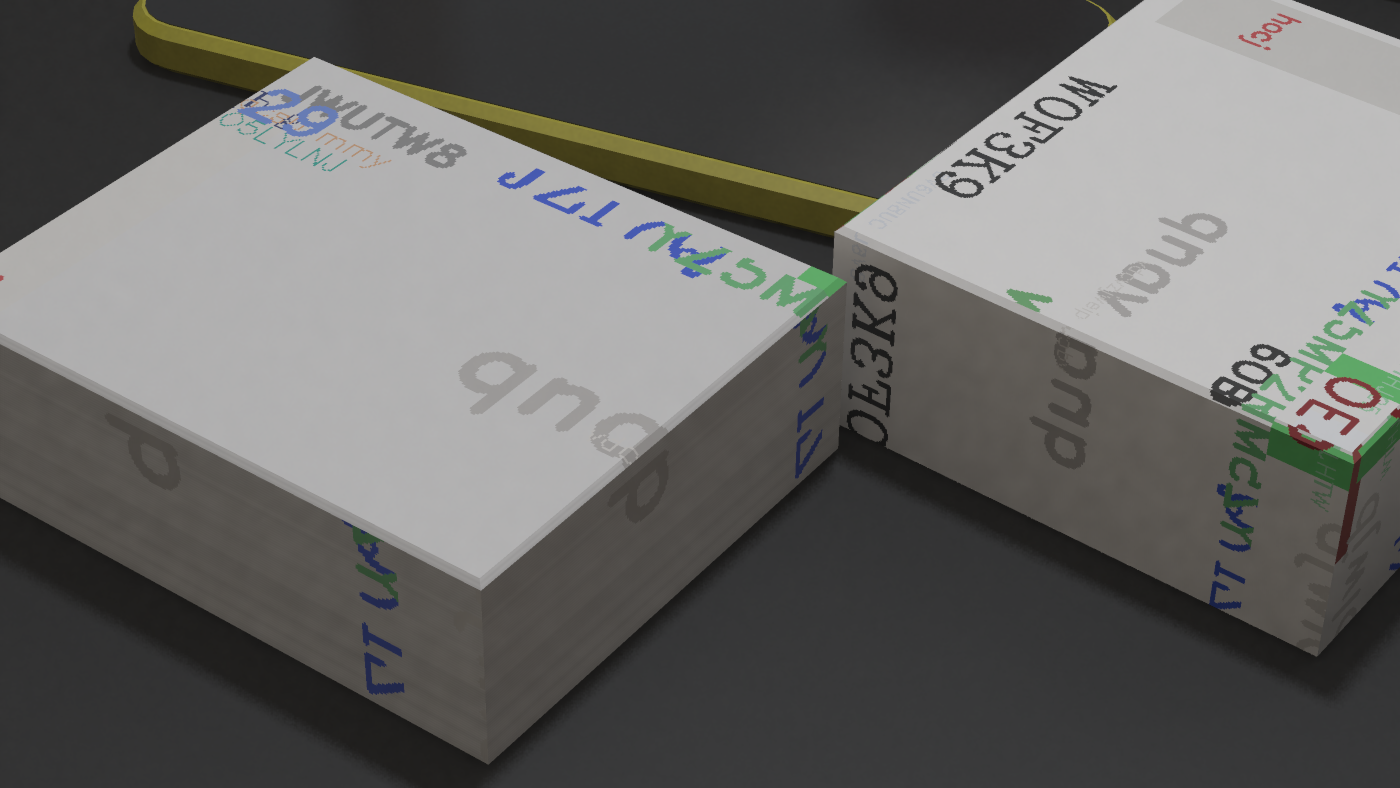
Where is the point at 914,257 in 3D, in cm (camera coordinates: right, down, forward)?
(2.6, -1.7, 36.2)

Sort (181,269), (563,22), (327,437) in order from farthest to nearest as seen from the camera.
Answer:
(563,22) > (181,269) > (327,437)

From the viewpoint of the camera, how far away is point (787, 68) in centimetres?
43.9

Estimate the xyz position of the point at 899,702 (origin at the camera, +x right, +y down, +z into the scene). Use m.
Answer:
(0.023, 0.036, 0.345)

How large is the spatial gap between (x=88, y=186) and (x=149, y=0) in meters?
0.040

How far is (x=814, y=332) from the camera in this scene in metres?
0.362

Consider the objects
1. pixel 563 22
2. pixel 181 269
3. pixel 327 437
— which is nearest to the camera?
pixel 327 437

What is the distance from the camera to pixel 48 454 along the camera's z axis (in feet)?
1.175

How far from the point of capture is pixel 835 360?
0.370m

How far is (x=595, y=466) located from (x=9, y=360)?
74mm

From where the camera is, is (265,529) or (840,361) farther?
(840,361)

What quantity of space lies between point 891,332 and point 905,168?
0.180 feet

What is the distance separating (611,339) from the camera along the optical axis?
1.158ft

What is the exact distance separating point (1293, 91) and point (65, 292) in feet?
0.530

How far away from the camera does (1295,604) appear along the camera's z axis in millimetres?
348

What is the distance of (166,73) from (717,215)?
0.091 m

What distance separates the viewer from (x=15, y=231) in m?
0.418

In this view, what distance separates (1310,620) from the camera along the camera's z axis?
1.142ft

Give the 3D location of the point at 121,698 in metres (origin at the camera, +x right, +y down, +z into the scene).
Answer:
(-0.067, 0.035, 0.343)

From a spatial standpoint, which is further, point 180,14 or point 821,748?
point 180,14

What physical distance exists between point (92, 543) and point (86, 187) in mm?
81

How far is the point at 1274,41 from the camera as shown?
0.403 metres
